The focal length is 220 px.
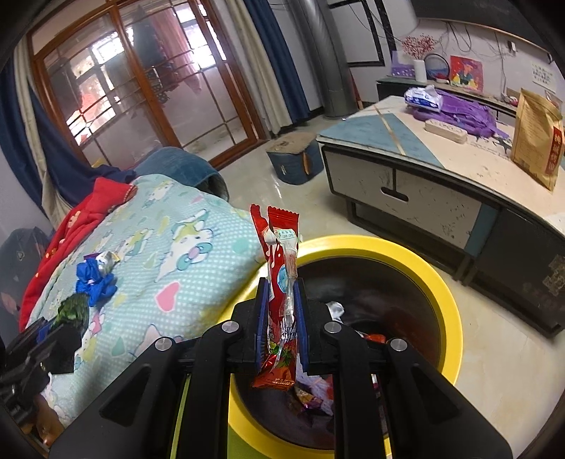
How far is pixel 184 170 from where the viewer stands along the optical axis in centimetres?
91.6

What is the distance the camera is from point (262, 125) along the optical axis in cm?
200.9

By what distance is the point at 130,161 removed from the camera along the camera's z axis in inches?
58.98

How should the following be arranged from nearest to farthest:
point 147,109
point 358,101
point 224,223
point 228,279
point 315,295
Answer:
point 228,279, point 224,223, point 315,295, point 147,109, point 358,101

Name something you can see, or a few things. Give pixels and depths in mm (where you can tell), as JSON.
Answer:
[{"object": "brown paper bag", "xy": [537, 138]}, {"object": "red garment", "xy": [81, 219]}, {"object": "red snack wrapper", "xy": [281, 279], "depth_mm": 114}, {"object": "low coffee table", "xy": [441, 170], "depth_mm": 424}]

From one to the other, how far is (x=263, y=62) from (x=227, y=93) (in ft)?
1.592

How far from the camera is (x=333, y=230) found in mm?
980

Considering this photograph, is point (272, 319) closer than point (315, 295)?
Yes

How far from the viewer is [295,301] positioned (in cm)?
10.3

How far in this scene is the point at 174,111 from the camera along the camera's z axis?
5.085ft

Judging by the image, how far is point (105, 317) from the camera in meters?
0.214

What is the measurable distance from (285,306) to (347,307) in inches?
10.05

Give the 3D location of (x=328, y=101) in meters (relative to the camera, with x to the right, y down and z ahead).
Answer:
(0.498, -1.345, 1.910)

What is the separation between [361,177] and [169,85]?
1809 millimetres

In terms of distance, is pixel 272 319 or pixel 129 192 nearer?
pixel 272 319

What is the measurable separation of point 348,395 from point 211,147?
86.79 inches

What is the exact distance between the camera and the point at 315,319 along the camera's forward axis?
8.5 cm

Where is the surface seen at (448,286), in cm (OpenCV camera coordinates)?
(60.8, 19.6, 59.1)
